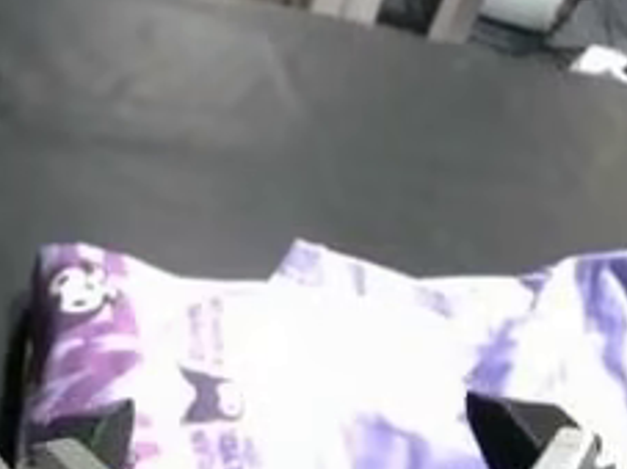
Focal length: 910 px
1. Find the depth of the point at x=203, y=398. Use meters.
0.270 meters
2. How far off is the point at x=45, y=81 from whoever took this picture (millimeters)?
459 millimeters
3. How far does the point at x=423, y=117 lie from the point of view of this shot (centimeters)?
56.7 centimeters
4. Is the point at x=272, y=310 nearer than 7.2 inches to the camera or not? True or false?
false
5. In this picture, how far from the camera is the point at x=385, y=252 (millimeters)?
442 millimeters
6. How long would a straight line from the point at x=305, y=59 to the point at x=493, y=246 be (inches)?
7.1 inches
